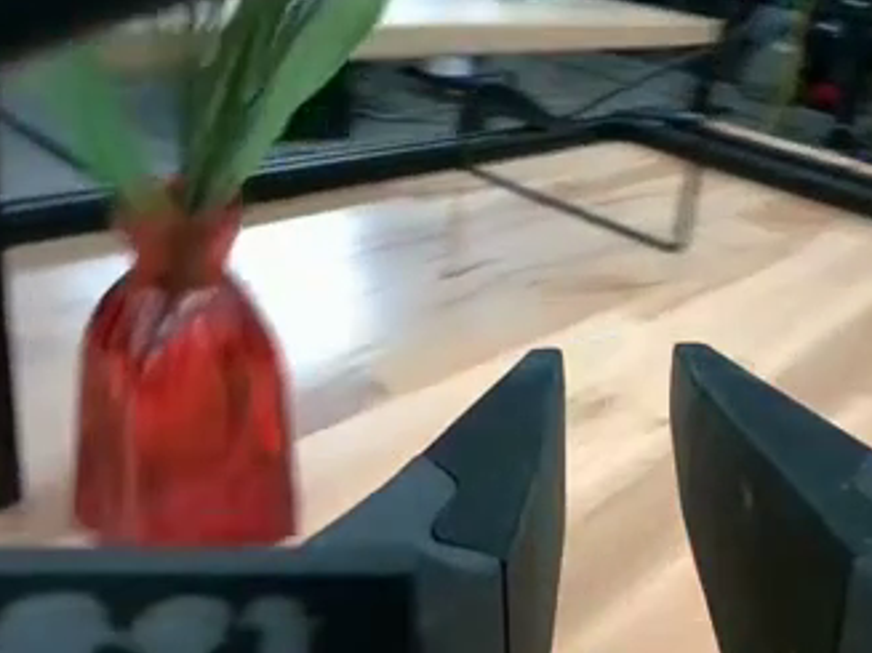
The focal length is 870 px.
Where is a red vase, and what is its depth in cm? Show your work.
Position in the image: (182, 483)
Endpoints: (81, 377), (284, 377)
Apparent size = 284 - 81 = 203 px
True size ≈ 5.5 cm
Distance = focal length · true size / apparent size = 870 · 5.5 / 203 = 23.6 cm
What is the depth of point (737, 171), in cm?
78.1
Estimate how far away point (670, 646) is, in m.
0.255
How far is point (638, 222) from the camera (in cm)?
60.9
